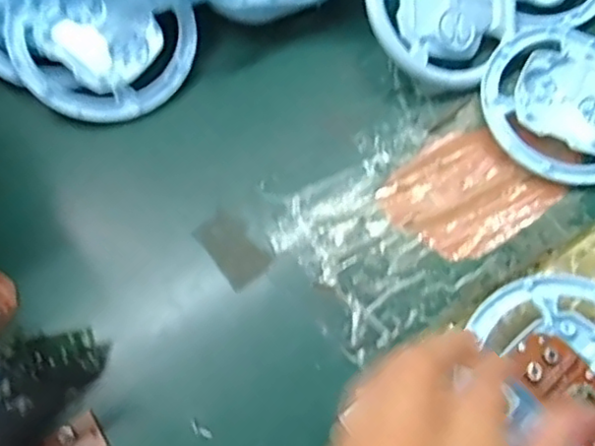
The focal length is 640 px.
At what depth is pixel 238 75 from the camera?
41.0 cm

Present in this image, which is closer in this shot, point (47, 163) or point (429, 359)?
point (429, 359)

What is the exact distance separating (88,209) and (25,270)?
0.05 meters

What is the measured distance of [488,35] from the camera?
1.286 feet

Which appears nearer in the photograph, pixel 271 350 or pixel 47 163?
pixel 271 350

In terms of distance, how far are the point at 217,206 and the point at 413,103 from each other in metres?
0.13

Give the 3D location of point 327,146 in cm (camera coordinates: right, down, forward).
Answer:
(1.8, -4.5, 37.8)

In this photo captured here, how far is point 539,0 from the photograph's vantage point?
0.41 m

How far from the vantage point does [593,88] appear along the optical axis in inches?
14.71

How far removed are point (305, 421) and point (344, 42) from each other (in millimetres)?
230

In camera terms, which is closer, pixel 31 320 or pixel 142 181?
pixel 31 320

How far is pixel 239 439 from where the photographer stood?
12.35 inches

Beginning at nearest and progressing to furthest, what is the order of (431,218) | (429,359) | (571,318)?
(429,359)
(571,318)
(431,218)

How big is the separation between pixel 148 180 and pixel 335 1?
16.4 centimetres

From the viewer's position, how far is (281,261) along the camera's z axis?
34.9cm

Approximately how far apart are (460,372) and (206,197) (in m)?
0.21

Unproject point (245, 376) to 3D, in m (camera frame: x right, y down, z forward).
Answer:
(-0.025, 0.076, 0.327)

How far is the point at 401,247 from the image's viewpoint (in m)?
0.35

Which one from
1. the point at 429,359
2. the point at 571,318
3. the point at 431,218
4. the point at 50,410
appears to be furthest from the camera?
the point at 431,218

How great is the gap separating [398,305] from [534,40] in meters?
0.19

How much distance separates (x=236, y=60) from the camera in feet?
1.35

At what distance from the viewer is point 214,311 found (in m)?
0.34

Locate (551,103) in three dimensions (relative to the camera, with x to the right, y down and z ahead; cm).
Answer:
(15.3, -7.1, 37.1)
